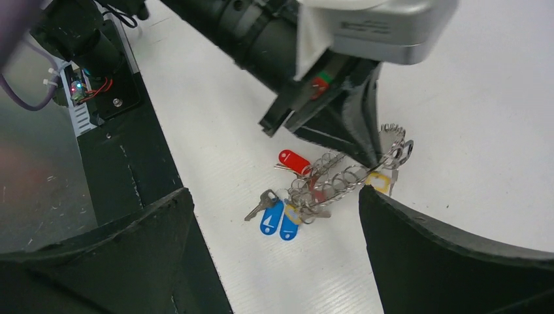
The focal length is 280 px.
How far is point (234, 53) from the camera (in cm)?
18.3
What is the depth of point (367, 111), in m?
0.20
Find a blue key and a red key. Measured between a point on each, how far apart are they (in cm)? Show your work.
Blue key: pixel (274, 212), depth ~ 36.2 cm
Red key: pixel (291, 159), depth ~ 38.1 cm
Gap across the image ~ 7.1 cm
Depth gap = 38.1 - 36.2 = 1.9 cm
Total distance = sqrt(gap across the image**2 + depth gap**2) = sqrt(7.1**2 + 1.9**2) = 7.3 cm
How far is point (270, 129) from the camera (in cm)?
21.3
